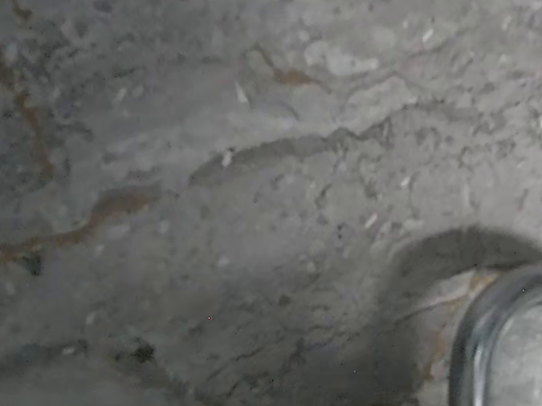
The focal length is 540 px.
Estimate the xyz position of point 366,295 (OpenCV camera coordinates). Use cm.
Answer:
(1.6, 1.5, 8.9)

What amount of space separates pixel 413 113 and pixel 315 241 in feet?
0.082

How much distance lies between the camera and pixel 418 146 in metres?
0.085

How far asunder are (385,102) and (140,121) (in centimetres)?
4.0

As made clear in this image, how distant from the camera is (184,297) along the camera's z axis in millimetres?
97

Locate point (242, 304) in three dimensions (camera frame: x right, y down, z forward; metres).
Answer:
(-0.004, 0.016, 0.094)

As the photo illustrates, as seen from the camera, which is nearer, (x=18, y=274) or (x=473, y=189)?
(x=473, y=189)

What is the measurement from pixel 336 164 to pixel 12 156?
0.054 metres

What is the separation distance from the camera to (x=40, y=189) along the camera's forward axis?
0.333 ft

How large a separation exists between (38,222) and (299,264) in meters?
0.045

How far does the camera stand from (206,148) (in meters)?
0.094

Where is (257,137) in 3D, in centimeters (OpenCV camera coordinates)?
(-0.1, -1.0, 9.1)

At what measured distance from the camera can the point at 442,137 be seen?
0.084 m

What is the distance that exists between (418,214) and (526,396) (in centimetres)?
3.5

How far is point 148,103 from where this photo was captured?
9.6 centimetres

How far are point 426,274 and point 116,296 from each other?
0.053 meters

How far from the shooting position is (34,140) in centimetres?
10.1

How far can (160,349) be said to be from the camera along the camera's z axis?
9.9 centimetres

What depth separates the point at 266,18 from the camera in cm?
9.0
